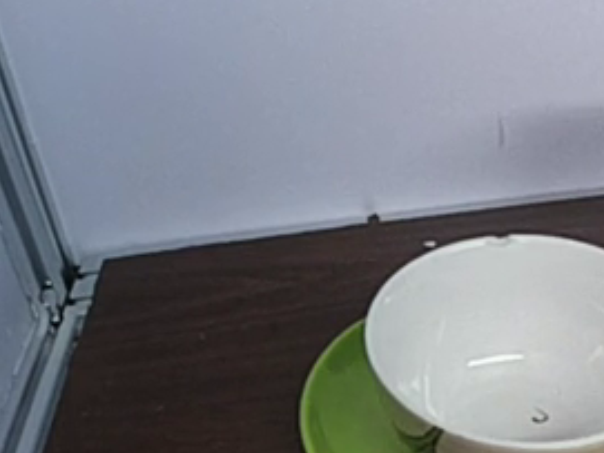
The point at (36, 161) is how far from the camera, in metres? 0.472 metres
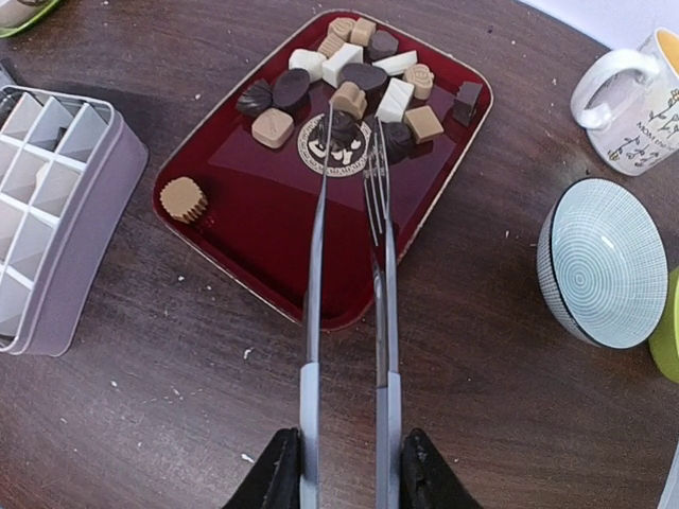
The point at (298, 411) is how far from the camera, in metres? 0.206 metres
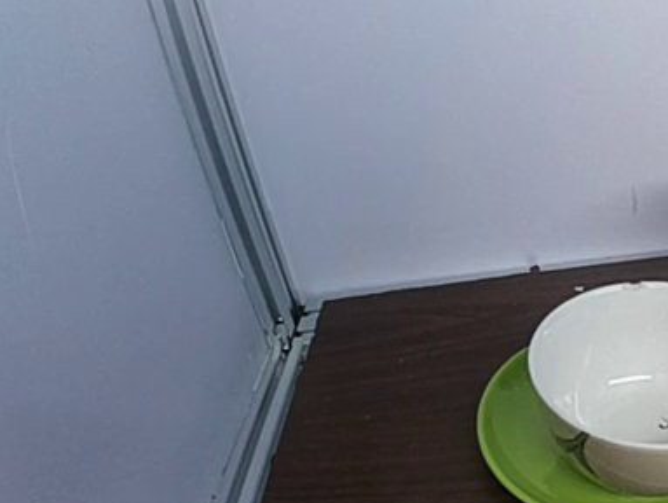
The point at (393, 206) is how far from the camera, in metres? 0.480 metres
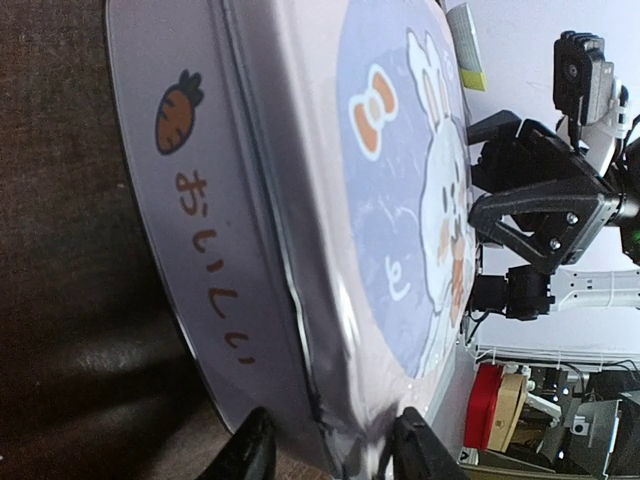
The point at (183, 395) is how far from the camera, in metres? 0.094 metres
